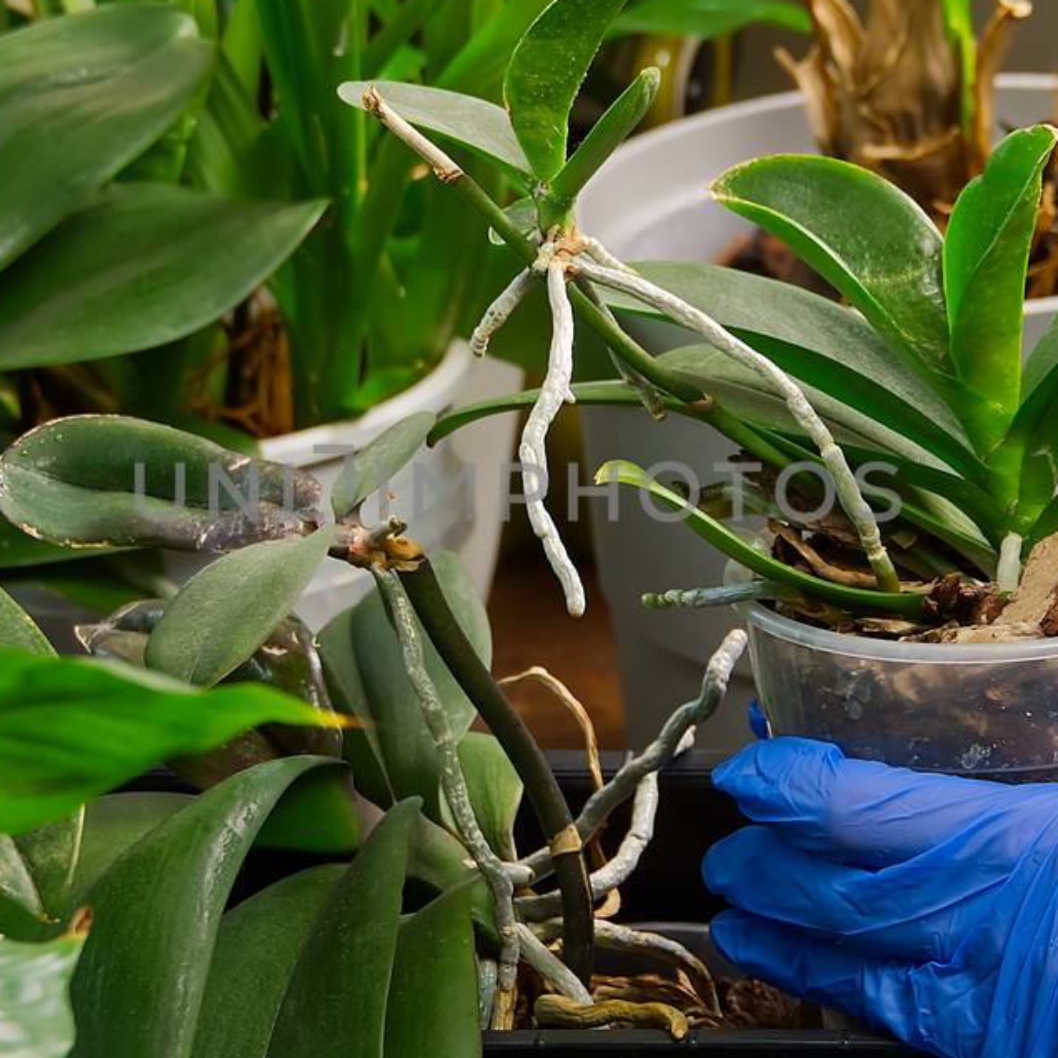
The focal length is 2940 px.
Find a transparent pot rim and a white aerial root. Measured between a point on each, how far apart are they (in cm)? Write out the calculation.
Transparent pot rim: at (1017, 650), depth ≈ 70.6 cm
White aerial root: at (765, 372), depth ≈ 67.7 cm
Difference in the image plane ≈ 9.1 cm
Depth difference = 70.6 - 67.7 = 2.9 cm
Distance = sqrt(difference in the image plane^2 + depth difference^2) = sqrt(9.1^2 + 2.9^2) = 9.6 cm
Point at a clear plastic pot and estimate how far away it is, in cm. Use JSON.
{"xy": [1012, 697], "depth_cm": 72.2}
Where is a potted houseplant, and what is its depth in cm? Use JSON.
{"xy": [952, 397], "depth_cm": 72.5}
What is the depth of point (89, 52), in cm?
103.6
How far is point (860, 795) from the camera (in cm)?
74.5
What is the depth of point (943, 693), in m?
0.724
